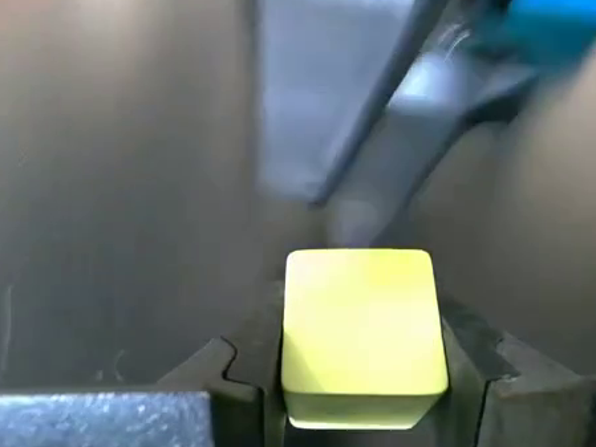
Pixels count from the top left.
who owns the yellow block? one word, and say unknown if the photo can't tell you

unknown

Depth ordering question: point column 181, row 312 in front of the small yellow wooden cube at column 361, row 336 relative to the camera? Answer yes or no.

No.

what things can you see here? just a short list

yellow block, gripper jaws, dark surface, blurry grey and teal objects

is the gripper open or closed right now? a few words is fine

closed on something

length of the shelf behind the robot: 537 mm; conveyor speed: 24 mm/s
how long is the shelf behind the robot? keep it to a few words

537 mm

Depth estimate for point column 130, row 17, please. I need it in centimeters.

About 26.8 centimetres.

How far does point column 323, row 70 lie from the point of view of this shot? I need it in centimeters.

About 7.4 centimetres.

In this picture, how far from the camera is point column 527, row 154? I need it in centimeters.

About 23.8 centimetres.

